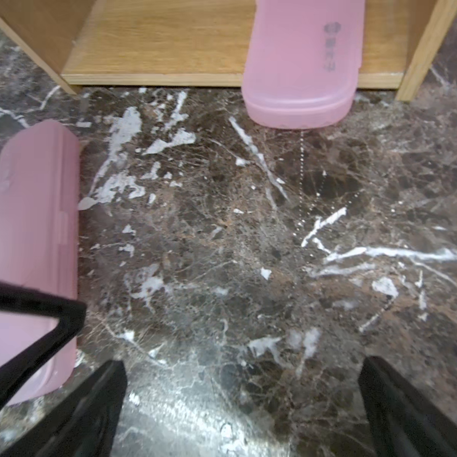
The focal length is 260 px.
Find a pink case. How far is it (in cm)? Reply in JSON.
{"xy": [305, 50], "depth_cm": 17.0}
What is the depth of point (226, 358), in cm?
16.3
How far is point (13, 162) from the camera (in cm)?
21.9
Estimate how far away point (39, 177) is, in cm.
20.7
